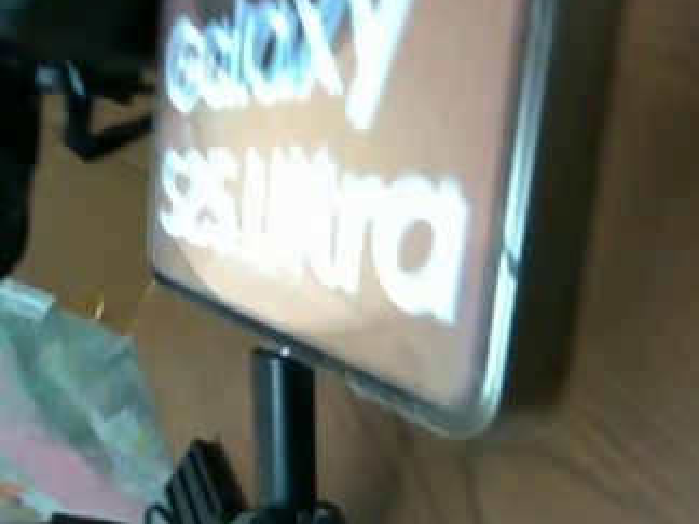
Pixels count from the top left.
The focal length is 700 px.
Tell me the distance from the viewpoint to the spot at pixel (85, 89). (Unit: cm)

16.9

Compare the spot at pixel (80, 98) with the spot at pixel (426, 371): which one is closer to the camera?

spot at pixel (426, 371)

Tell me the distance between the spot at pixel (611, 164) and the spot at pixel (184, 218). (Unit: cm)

34.5

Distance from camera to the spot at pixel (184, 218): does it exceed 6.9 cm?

yes

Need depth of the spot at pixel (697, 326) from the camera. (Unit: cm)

32.2

